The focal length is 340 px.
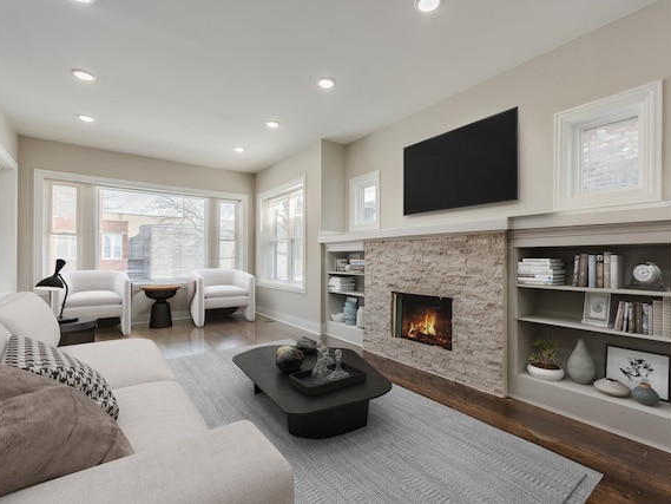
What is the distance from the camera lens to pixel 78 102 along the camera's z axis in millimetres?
3601

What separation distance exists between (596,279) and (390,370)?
181cm

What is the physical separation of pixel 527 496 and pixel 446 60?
9.60 ft

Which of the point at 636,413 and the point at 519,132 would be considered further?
the point at 519,132

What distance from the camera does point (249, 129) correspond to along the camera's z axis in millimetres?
4269

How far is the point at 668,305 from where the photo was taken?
191 cm

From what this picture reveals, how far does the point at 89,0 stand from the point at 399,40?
204cm

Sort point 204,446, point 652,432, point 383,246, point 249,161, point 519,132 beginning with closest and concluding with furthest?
point 204,446, point 652,432, point 519,132, point 383,246, point 249,161

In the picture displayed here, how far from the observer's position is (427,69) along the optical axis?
2876 mm

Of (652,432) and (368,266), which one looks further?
(368,266)

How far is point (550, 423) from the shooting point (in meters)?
2.15

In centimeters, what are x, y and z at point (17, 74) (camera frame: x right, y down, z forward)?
(-280, -156, 309)

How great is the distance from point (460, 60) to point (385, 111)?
1.08 metres

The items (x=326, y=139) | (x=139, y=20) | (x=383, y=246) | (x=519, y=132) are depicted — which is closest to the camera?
(x=139, y=20)

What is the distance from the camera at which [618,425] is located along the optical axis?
2003 mm

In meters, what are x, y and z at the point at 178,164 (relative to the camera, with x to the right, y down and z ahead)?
(-2.61, -1.46, 5.77)

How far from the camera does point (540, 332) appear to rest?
2.69 metres

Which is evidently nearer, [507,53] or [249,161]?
[507,53]

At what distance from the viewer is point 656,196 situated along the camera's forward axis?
82.2 inches

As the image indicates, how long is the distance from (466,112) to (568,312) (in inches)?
77.9

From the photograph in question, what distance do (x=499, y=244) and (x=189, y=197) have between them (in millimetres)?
5125

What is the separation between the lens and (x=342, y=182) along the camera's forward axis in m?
4.76

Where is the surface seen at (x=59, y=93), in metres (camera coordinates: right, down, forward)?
(-2.70, -1.55, 3.43)
